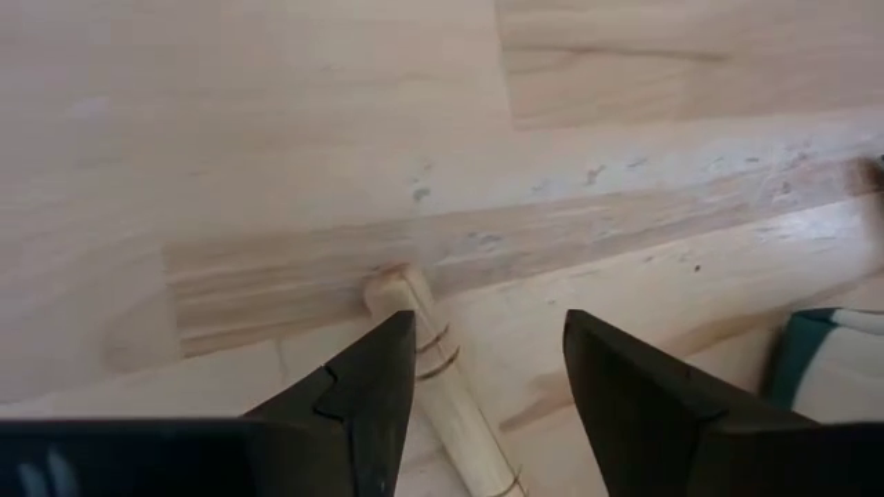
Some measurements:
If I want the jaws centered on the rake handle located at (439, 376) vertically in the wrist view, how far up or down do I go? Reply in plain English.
The up/down move of the end effector in its own frame that lines it up with the rake handle located at (439, 376) is 2.2 centimetres down.
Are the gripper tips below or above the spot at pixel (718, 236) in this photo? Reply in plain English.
The gripper tips appear below the spot at pixel (718, 236) in the photo.
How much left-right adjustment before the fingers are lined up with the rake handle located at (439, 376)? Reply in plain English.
Laterally, the rake handle located at (439, 376) lies away from the gripper tips by 1.2 centimetres left.
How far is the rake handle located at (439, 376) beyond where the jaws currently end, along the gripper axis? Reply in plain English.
The approach depth from the fingertips to the rake handle located at (439, 376) is about 1.0 centimetres.
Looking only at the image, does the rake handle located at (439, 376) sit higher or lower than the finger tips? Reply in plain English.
In the image, the rake handle located at (439, 376) appears lower than the finger tips.
